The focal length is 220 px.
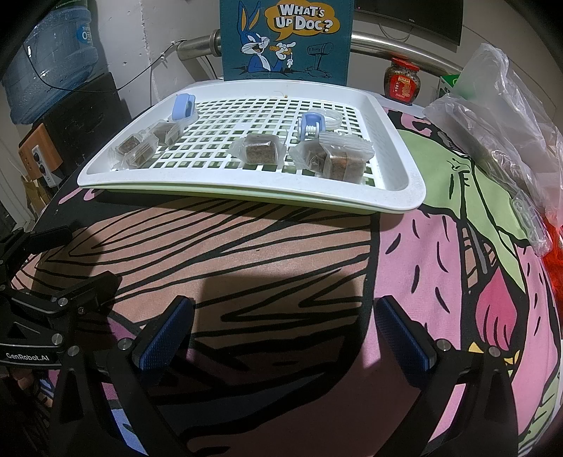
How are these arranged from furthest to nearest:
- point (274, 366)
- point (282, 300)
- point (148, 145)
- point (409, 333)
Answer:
point (148, 145), point (282, 300), point (274, 366), point (409, 333)

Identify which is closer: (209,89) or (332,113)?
(332,113)

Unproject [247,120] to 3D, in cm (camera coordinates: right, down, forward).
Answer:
(-4.2, -13.7, 22.7)

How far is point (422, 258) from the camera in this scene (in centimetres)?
12.9

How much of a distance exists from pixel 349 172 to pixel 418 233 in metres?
0.072

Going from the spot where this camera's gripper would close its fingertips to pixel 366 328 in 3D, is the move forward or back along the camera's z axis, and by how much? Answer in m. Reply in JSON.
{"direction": "back", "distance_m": 0.024}

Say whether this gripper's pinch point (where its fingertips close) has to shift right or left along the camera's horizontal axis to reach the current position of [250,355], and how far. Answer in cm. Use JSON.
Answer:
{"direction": "left", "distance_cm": 1.8}

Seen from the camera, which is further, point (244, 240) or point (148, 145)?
point (148, 145)

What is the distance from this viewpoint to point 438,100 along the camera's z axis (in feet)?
0.827

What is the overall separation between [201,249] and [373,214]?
0.415 ft

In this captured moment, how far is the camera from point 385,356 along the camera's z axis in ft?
0.310

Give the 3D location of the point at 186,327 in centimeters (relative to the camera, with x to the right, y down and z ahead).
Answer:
(-5.1, 4.8, 9.8)

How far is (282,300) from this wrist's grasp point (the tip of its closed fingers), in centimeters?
1.3

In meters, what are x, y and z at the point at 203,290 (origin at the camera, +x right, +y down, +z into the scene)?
(-0.047, 0.032, 0.119)

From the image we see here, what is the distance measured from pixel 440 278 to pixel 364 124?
0.198 meters

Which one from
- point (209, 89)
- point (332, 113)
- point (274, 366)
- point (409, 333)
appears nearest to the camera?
point (409, 333)

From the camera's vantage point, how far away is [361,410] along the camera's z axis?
7.7 cm

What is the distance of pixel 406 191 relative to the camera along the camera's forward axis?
0.389ft

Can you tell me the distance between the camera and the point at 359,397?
82 mm

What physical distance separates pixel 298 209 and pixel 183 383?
0.446 feet

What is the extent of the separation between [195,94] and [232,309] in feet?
1.149

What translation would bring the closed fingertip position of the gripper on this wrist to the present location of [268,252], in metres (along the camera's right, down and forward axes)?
(-0.010, -0.026, 0.006)

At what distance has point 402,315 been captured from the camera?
82mm

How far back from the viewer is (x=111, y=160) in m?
0.181

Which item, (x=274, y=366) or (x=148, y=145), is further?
(x=148, y=145)

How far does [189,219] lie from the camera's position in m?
0.152

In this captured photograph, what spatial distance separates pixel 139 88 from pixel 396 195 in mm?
597
